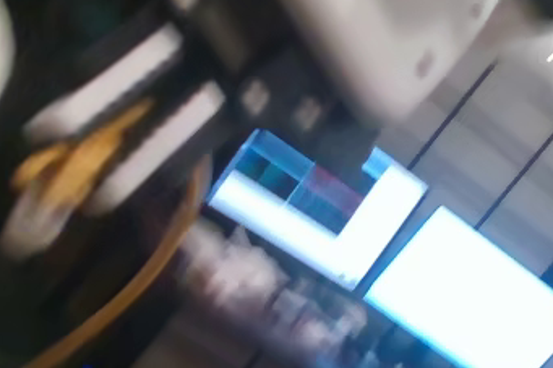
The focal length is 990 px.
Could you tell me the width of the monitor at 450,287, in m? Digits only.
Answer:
0.3
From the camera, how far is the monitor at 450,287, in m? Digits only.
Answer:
2.4
